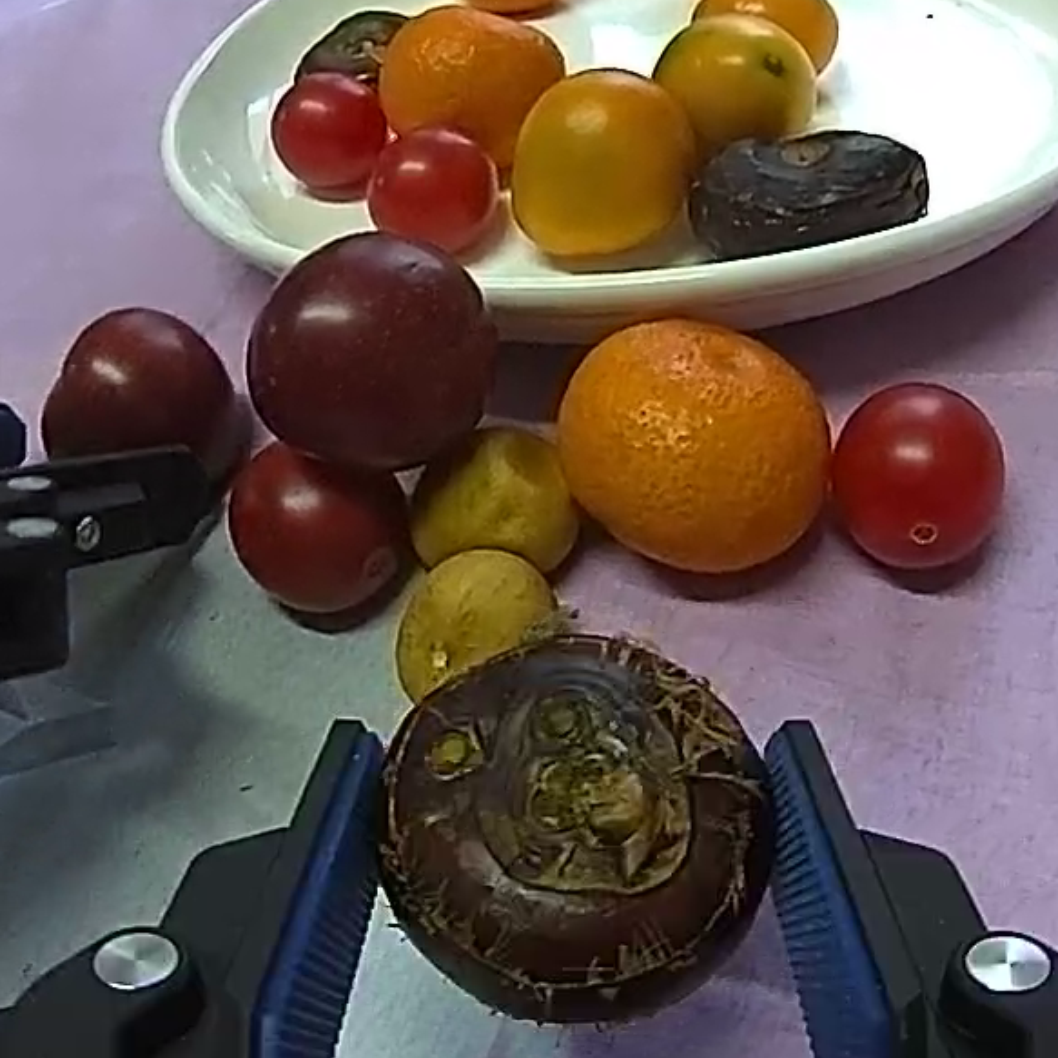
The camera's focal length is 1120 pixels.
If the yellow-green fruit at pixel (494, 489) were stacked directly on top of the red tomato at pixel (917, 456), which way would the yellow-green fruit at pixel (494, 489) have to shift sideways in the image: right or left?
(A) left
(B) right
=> (B)
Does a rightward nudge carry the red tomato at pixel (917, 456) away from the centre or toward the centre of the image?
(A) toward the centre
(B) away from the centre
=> (B)
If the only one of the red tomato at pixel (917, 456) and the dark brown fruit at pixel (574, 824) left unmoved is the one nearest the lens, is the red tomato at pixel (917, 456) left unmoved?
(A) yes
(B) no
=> (B)
